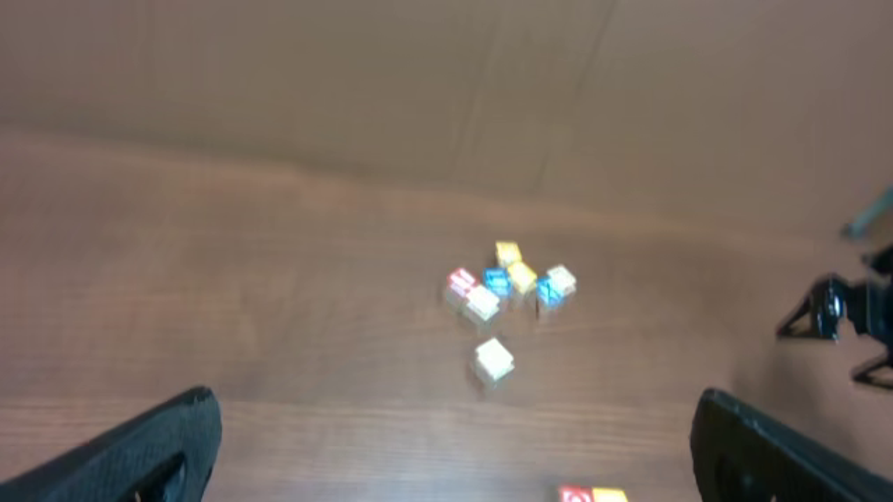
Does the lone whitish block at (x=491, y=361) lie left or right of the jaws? Right.
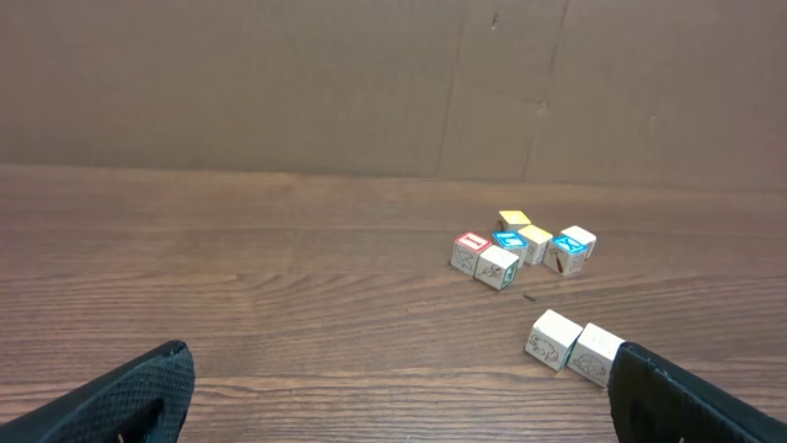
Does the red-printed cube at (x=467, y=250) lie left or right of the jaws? Right.
